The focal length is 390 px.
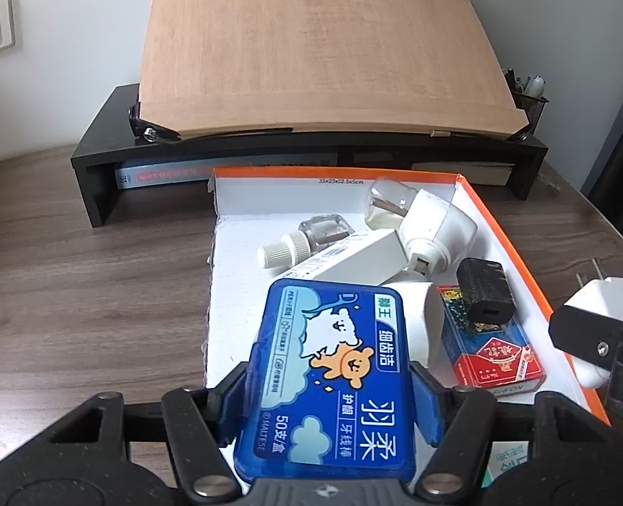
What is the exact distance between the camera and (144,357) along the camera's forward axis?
233mm

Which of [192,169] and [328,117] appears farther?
[192,169]

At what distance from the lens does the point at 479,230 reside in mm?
307

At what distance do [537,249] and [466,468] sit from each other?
0.36m

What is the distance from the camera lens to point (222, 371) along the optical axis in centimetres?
23.1

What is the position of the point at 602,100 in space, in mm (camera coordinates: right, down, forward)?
(605, -339, 598)

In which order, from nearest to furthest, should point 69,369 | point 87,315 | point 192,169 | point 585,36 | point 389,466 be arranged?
point 389,466 < point 69,369 < point 87,315 < point 192,169 < point 585,36

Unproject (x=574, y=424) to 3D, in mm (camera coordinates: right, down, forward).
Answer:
(65, 41, 72)

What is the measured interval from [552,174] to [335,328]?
527 millimetres

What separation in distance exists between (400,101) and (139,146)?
9.01 inches

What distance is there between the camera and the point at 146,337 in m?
0.24

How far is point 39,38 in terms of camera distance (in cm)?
35.4

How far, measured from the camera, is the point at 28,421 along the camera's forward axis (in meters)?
0.18

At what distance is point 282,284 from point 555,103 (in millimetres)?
711

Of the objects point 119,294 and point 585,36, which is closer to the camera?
point 119,294

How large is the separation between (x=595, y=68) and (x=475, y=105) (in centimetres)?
48.8

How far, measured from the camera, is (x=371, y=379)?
0.411 ft

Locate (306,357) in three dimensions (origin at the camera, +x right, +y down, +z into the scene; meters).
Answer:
(-0.002, 0.036, 0.130)

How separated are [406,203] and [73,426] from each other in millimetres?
284

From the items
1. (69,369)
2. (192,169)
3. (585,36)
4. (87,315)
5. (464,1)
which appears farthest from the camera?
(585,36)

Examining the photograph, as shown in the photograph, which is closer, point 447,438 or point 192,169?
point 447,438

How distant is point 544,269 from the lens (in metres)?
0.33

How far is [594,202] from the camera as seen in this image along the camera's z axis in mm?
708
